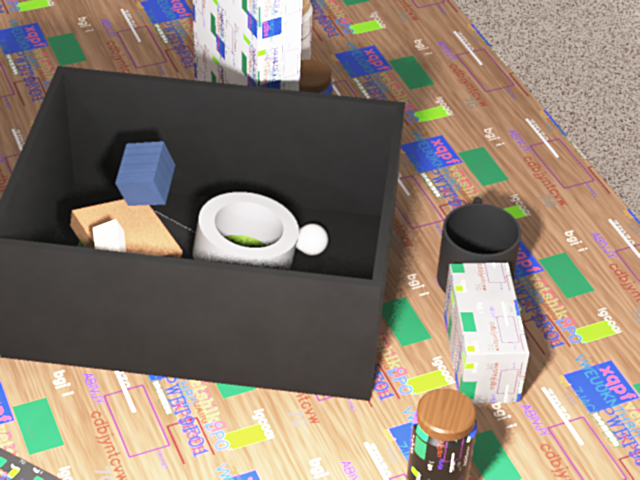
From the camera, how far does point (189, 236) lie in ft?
5.71

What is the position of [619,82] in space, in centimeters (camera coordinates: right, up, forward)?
(62.5, 32.9, 311.6)

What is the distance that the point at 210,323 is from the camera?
1.53 metres

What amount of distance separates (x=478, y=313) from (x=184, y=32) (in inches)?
27.67

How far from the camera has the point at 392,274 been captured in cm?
172.2

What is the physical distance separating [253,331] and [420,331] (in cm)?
22.1

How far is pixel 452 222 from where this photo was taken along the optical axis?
170.1 cm

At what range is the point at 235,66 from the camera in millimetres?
1788

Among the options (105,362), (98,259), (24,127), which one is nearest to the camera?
(98,259)

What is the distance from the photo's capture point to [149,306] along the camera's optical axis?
1523 millimetres

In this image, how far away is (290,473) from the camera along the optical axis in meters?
1.51

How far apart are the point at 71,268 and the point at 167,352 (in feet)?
0.47

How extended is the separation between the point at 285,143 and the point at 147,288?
309mm

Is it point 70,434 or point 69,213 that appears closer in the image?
point 70,434

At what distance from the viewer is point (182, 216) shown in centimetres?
177.7

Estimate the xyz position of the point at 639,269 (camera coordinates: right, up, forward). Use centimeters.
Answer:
(37.3, -3.4, 174.4)
